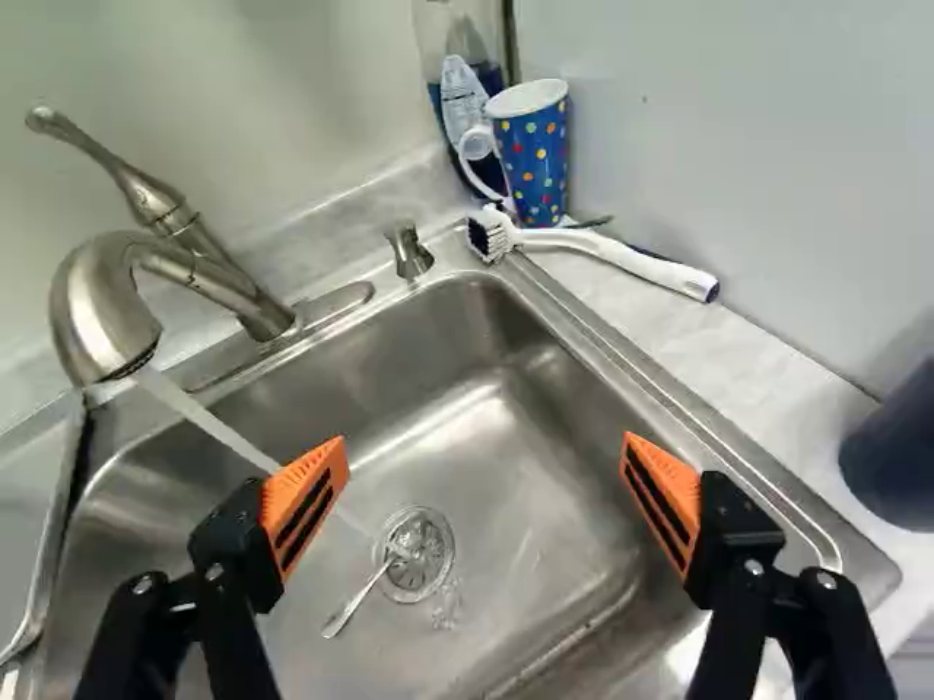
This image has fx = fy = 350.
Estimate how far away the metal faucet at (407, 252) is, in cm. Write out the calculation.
True size ≈ 6.3 cm
Edges: (393, 228), (419, 273)
Size in the image = sqrt((419 - 393)^2 + (273 - 228)^2) = 52 px
Depth = focal length * true size / size in the image = 350 * 6.3 / 52 = 42.4 cm
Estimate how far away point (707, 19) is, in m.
0.224
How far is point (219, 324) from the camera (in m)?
0.476
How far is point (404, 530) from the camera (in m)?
0.481
